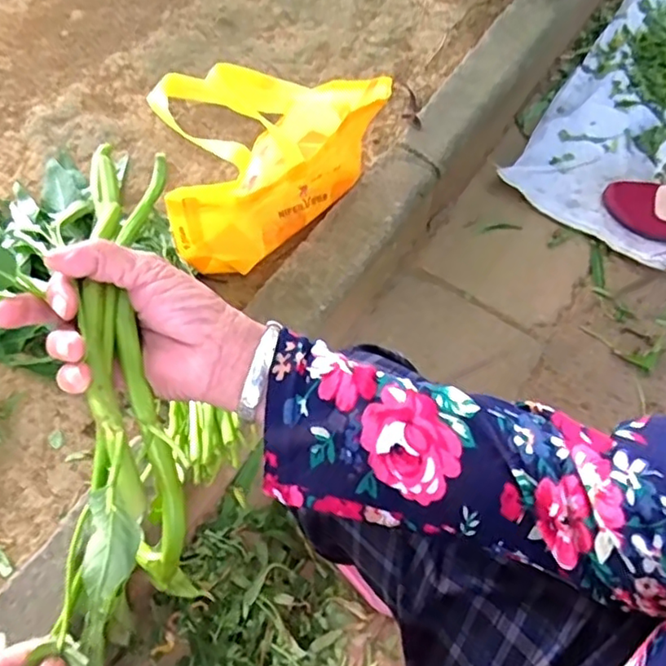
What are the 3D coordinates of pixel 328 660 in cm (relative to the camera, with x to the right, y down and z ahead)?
(-0.6, 37.3, 69.3)

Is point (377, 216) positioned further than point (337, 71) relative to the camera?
No

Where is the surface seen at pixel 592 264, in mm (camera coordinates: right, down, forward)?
(430, -113, 1023)

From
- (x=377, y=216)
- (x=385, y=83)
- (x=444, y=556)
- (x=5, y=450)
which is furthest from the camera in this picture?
(x=377, y=216)

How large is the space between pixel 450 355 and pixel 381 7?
0.688 m

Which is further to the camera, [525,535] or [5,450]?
[5,450]

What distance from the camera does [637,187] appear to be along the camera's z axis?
1.070 meters

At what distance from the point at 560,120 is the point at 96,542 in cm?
116.2

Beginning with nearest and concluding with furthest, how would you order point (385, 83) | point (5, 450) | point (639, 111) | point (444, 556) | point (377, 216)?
point (444, 556), point (5, 450), point (385, 83), point (377, 216), point (639, 111)

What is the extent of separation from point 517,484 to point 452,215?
77.8 cm

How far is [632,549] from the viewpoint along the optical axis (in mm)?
281

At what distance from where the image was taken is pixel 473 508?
0.317 metres

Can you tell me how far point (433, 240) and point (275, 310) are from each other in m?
0.371

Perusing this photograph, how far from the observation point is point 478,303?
949 millimetres

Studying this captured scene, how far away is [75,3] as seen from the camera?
1077 mm

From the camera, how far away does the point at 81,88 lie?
97.2 cm

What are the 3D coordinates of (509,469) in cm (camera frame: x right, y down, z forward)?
(8.9, 7.0, 31.2)

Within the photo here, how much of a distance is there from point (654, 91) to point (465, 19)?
17.65 inches

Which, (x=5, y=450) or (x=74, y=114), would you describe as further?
(x=74, y=114)

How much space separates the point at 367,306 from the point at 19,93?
0.642 m

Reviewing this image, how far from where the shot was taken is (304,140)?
87.3cm

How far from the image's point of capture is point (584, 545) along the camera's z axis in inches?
12.02

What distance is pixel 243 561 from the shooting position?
0.736 meters
